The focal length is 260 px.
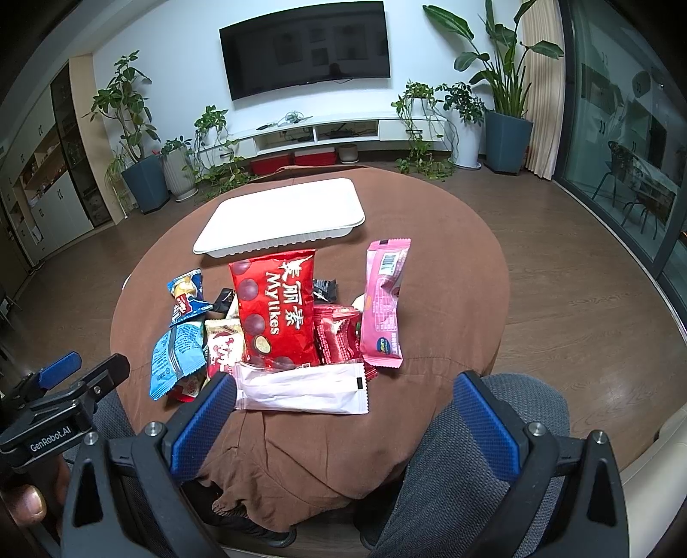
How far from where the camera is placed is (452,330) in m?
0.29

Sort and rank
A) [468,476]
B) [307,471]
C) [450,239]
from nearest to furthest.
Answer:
[468,476] < [307,471] < [450,239]

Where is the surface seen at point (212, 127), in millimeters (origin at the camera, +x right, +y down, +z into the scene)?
(-1237, -1602, 1886)

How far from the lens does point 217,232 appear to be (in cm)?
44.9

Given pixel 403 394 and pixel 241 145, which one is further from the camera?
pixel 241 145

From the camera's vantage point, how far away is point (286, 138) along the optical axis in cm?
212.7

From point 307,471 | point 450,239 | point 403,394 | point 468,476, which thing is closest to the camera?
point 468,476

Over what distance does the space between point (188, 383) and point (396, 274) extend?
0.26 m

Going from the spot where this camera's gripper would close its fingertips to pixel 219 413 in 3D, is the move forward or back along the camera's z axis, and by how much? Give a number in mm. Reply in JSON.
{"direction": "back", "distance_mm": 43}

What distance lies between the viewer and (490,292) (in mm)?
319

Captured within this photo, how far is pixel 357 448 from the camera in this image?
0.682 feet

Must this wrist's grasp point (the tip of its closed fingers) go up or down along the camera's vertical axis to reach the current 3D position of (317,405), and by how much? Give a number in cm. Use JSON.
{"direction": "down", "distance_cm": 6.5}

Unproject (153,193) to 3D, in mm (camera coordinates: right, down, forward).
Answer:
(-2017, -1093, 2100)

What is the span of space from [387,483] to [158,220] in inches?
108.63

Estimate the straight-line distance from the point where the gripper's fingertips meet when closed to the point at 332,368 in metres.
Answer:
0.12

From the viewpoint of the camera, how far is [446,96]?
1.76m

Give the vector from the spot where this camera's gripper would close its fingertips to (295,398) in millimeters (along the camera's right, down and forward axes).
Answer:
(-45, 58, 97)

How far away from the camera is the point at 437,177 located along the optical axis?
1.93 meters

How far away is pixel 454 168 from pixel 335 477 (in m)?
2.54

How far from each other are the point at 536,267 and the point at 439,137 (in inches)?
58.83

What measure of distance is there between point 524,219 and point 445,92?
1475 millimetres

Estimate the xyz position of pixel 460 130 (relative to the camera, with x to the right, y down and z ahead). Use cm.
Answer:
(108.3, -152.1, 188.9)

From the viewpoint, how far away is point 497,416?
68 millimetres

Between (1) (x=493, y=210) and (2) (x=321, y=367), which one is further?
(1) (x=493, y=210)

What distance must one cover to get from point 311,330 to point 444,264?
23.1cm

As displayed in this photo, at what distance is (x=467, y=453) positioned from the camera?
0.496 ft

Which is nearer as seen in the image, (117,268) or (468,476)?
(468,476)
